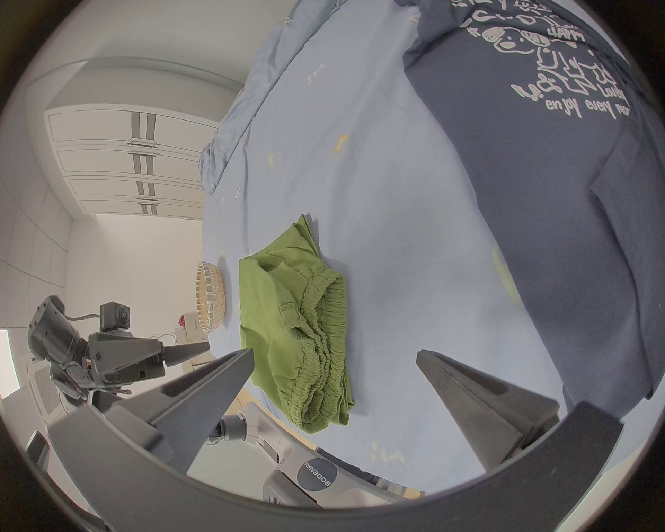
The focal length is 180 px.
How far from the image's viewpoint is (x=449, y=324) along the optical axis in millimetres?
120

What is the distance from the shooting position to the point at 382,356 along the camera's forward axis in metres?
0.162

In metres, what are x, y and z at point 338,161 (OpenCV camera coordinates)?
(0.008, -0.129, 0.202)

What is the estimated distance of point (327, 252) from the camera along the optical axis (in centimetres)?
21.6

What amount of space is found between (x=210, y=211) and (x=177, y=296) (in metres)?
2.468

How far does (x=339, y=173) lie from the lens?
0.201 metres

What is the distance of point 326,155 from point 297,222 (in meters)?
0.100

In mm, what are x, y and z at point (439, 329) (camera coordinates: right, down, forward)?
(86, 50, 126)

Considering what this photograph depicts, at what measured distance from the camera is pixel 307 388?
17.2 cm

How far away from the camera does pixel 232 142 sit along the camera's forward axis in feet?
1.929

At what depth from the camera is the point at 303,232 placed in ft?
0.764

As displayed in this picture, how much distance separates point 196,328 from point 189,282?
0.833 m

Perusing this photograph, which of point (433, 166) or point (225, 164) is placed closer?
point (433, 166)

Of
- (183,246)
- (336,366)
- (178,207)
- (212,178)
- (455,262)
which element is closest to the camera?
(455,262)

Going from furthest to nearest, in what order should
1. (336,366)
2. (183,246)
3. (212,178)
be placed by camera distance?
(183,246) > (212,178) > (336,366)

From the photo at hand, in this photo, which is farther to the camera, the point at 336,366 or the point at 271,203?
the point at 271,203

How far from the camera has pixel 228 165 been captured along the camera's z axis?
649 millimetres

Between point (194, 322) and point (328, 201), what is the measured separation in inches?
136.50

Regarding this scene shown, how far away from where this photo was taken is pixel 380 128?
0.160 metres

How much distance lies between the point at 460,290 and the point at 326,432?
27.8 cm

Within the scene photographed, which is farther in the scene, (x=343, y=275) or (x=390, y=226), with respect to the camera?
(x=343, y=275)

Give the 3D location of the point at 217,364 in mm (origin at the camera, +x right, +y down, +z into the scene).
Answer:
(-52, 45, 67)

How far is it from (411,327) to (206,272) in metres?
0.609
